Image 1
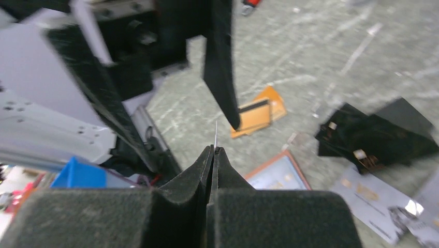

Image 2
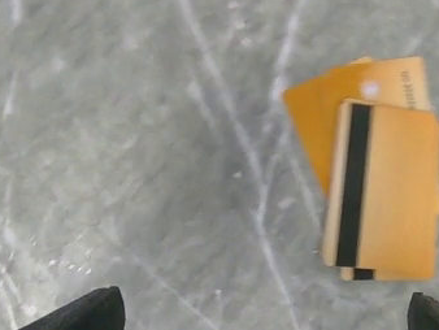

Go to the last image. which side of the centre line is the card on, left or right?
right
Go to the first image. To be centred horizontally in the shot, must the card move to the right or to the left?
left
